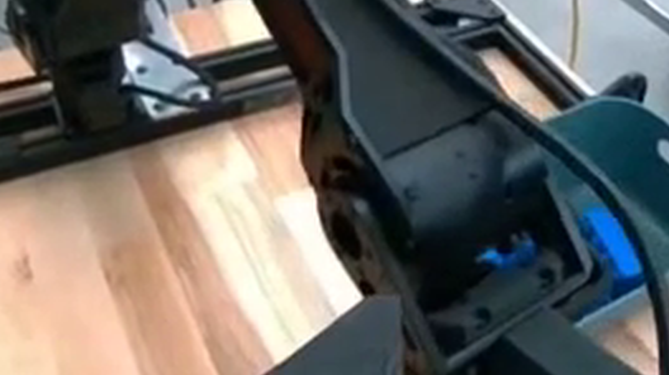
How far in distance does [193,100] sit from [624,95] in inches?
14.50

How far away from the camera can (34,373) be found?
548 mm

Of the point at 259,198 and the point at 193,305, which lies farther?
the point at 259,198

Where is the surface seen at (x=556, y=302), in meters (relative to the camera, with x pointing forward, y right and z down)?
(0.291, 0.081, 0.042)

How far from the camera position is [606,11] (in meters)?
2.507

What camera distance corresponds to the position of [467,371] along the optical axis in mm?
280

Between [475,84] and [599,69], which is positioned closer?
[475,84]

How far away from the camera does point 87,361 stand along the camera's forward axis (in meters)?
0.553

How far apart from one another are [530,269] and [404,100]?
0.253ft

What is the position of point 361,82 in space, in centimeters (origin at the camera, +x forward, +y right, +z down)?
(28.0, 1.0, -3.6)

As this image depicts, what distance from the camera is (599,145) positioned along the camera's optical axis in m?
0.630

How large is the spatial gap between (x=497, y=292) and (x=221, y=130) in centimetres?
46.7

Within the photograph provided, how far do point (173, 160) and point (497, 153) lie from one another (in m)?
0.448

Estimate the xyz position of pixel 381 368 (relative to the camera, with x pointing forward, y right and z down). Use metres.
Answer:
(0.084, 0.005, 0.019)

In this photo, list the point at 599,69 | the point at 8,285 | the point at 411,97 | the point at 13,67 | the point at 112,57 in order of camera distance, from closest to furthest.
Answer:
the point at 411,97
the point at 8,285
the point at 112,57
the point at 13,67
the point at 599,69

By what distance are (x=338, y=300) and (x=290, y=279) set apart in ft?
0.129

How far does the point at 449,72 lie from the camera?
0.291 meters

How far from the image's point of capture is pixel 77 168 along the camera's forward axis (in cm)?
68.7

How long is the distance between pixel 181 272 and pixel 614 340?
0.309 metres

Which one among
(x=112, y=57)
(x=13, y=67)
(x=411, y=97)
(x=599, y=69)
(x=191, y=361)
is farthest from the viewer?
(x=599, y=69)

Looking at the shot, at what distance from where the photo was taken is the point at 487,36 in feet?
2.602

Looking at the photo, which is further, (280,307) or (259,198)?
(259,198)

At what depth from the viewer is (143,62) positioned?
74.2 cm
